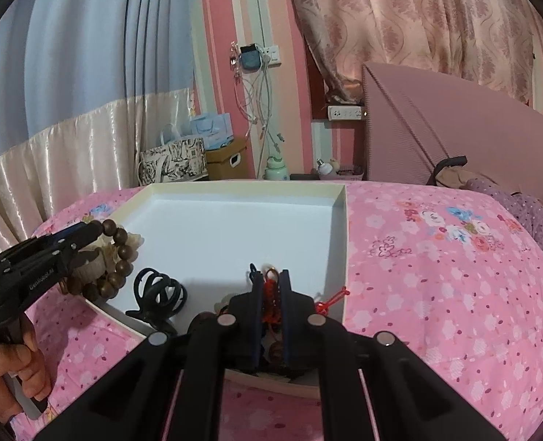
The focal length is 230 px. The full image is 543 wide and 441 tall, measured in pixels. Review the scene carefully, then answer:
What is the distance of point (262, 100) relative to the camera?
826mm

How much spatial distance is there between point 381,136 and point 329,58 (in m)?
0.36

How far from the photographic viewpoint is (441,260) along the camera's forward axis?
172 mm

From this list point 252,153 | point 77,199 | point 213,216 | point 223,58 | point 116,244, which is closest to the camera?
point 116,244

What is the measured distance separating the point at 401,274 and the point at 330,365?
0.16 meters

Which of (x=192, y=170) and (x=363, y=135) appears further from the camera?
(x=363, y=135)

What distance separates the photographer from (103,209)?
0.38 metres

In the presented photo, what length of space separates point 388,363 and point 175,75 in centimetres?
104.2

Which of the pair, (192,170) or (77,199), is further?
(192,170)

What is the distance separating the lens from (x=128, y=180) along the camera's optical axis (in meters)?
0.49

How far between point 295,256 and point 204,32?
1015mm

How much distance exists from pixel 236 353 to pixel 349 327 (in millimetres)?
115

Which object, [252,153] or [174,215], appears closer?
[174,215]

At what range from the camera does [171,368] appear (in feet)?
0.19

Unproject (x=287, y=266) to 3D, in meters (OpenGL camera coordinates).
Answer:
(0.016, -0.047, -0.224)

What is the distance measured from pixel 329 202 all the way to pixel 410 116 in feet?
2.29

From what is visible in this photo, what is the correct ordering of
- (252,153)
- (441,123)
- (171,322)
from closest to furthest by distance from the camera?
(171,322), (441,123), (252,153)

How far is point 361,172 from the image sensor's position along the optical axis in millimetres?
910

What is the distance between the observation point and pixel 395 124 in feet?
2.30

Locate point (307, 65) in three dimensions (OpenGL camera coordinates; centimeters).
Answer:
(14.4, 61.4, -73.3)

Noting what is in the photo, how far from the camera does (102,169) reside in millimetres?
445

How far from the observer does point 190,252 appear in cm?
25.5

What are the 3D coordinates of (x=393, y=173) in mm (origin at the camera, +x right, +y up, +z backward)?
(494, 188, -801)
